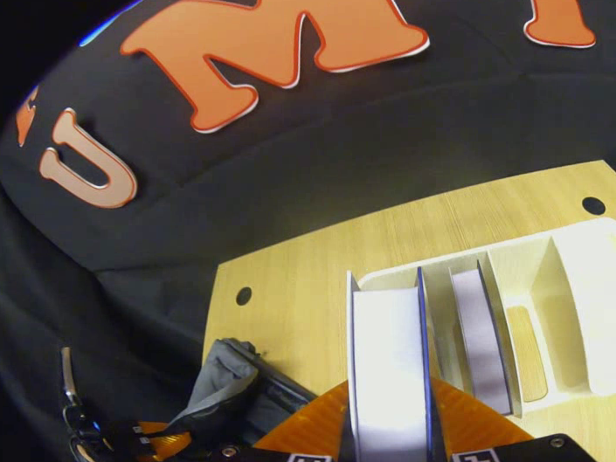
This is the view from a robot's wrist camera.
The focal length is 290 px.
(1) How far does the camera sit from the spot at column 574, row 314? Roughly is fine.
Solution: The camera is 18 centimetres from the spot at column 574, row 314.
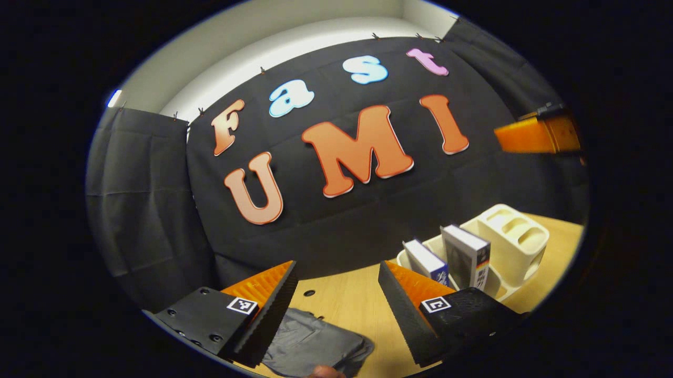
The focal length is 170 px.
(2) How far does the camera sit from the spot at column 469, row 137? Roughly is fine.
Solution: The camera is 54 centimetres from the spot at column 469, row 137.
